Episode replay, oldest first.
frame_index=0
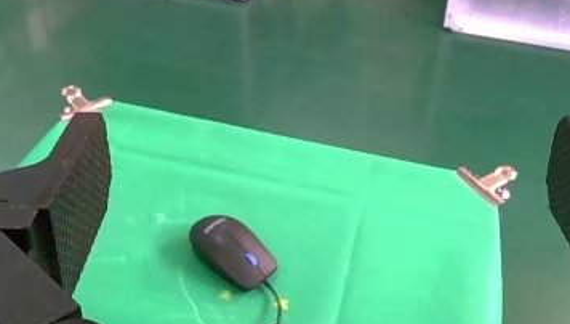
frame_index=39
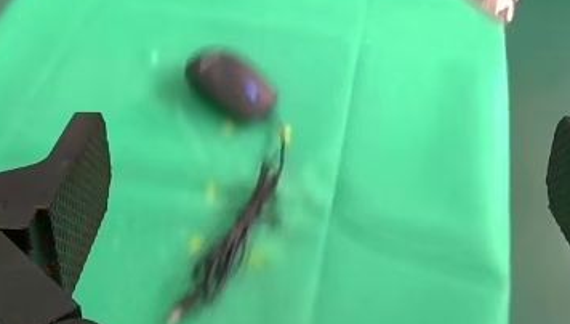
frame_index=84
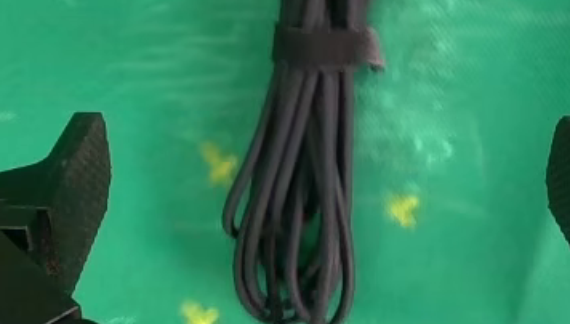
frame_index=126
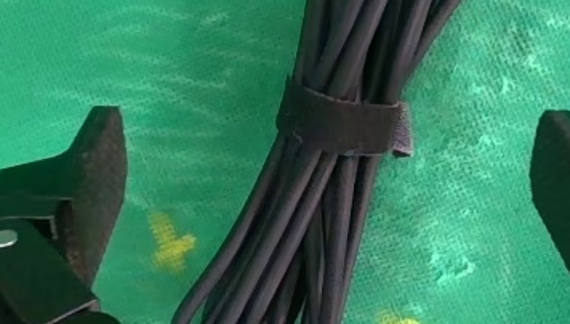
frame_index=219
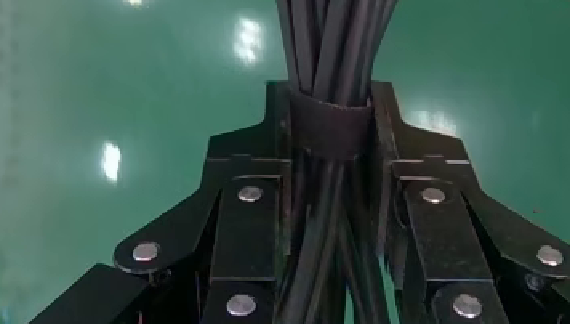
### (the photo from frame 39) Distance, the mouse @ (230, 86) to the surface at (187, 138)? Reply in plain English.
A string stretched from the mouse @ (230, 86) to the surface at (187, 138) would measure 6.2cm.

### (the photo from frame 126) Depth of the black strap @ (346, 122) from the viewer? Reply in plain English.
The black strap @ (346, 122) lies at roughly 15.0cm from the camera.

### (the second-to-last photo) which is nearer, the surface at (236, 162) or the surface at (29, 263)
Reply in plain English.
Looking at the surface at (236, 162) and the surface at (29, 263), what sits nearer the lens is the surface at (29, 263).

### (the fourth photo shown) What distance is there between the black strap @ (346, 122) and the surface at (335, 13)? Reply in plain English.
The black strap @ (346, 122) and the surface at (335, 13) sit about 2.4cm from each other.

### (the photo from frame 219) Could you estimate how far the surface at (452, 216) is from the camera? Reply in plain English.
The distance between the lens and the surface at (452, 216) is 11.7cm.

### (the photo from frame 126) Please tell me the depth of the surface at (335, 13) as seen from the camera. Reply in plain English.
From the lens, the surface at (335, 13) is about 14.9cm away.

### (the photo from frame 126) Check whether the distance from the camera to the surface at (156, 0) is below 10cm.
No.

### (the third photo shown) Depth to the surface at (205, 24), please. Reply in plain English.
The distance from the camera to the surface at (205, 24) is 23.8cm.

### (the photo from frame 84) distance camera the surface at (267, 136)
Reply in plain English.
The surface at (267, 136) appears at a camera distance of 22.8cm.

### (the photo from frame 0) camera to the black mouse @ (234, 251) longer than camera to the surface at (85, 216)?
Yes.

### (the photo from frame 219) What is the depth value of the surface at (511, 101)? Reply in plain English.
The depth of the surface at (511, 101) is 47.5cm.

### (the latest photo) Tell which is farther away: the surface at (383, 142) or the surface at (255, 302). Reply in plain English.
For the surface at (383, 142) versus the surface at (255, 302), the deeper object is the surface at (383, 142).

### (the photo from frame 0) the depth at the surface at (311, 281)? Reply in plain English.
Seen from the camera, the surface at (311, 281) lies at a depth of 73.5cm.

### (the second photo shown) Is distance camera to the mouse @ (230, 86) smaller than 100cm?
Yes.

